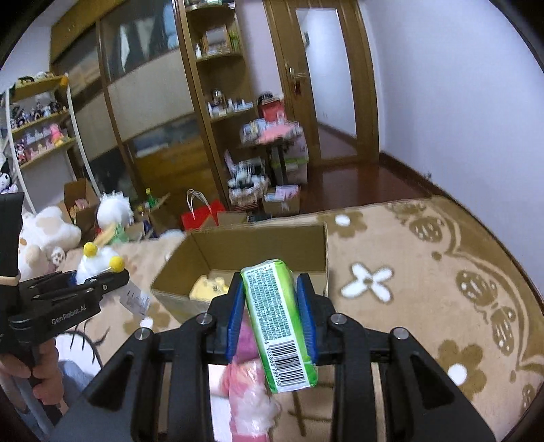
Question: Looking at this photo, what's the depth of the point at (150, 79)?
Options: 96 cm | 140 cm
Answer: 96 cm

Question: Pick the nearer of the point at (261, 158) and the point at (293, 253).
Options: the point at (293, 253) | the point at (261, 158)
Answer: the point at (293, 253)

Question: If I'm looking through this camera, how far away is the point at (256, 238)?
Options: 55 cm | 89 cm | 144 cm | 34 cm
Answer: 34 cm

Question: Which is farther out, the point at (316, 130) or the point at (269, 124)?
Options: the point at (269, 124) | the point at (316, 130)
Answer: the point at (316, 130)

